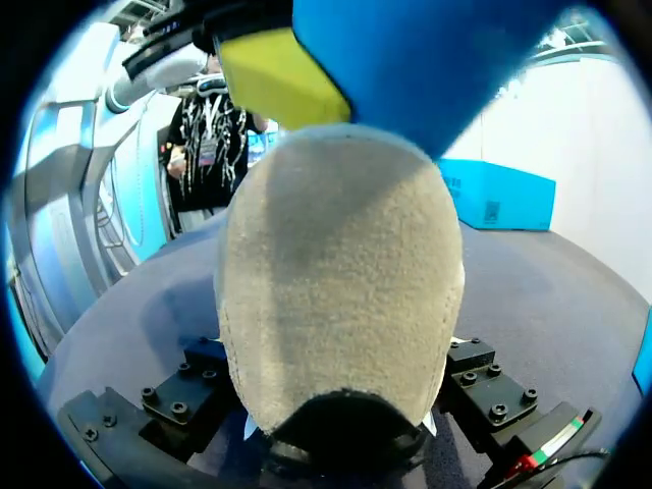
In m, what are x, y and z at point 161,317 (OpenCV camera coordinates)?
(-0.182, 0.068, 0.154)

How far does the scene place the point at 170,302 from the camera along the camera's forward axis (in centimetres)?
17.8

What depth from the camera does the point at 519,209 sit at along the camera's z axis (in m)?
0.35

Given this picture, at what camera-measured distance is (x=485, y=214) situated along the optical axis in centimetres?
36.1

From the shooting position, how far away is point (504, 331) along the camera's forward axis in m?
0.13

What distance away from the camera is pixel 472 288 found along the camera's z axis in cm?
19.7

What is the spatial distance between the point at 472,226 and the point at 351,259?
438 millimetres

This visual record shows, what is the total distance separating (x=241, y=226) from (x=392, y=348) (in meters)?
0.05

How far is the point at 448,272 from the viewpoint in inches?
2.07

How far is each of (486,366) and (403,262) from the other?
6.4 cm

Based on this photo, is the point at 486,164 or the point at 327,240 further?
the point at 486,164

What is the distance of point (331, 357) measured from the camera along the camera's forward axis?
0.05 m

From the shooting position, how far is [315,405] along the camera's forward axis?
0.147 feet

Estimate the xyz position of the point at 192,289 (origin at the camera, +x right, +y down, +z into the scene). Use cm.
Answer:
(-17.3, 4.5, 20.3)

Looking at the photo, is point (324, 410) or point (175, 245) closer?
point (324, 410)

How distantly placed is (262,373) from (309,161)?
0.186 ft

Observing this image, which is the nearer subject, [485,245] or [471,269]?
[471,269]
